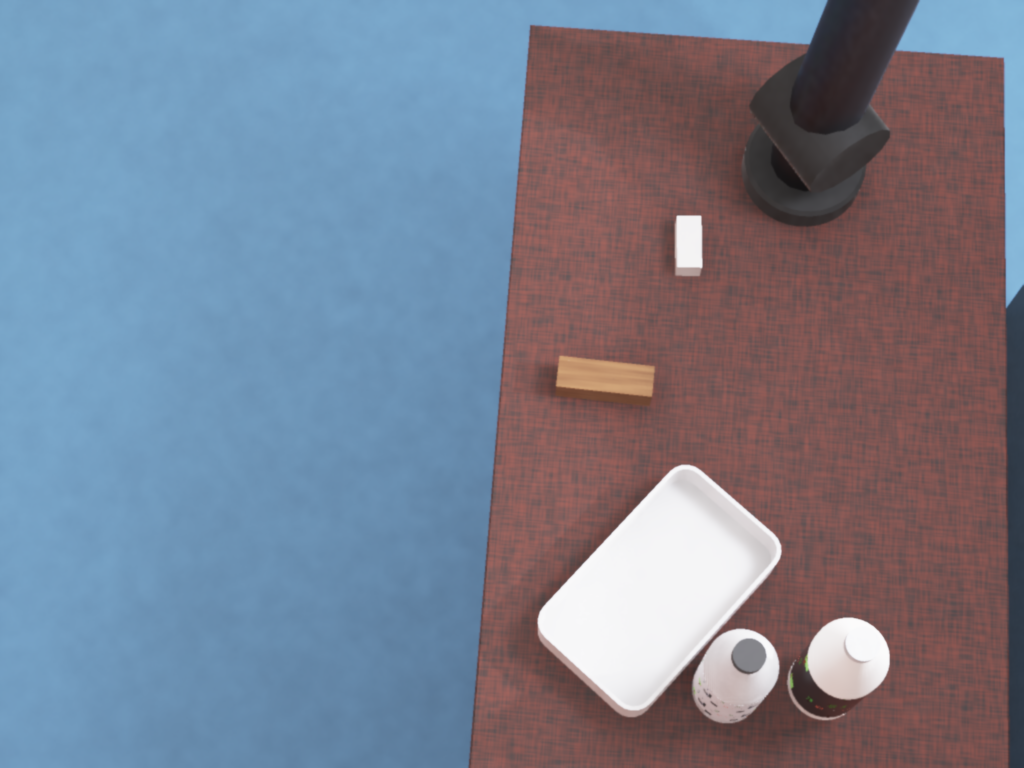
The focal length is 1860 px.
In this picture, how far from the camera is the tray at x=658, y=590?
1.83 m
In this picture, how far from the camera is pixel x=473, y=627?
2.62 m
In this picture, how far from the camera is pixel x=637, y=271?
1.94 m
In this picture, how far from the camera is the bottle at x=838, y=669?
1.64 m
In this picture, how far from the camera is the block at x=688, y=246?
1.92 m
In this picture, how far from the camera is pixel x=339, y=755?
2.56 m
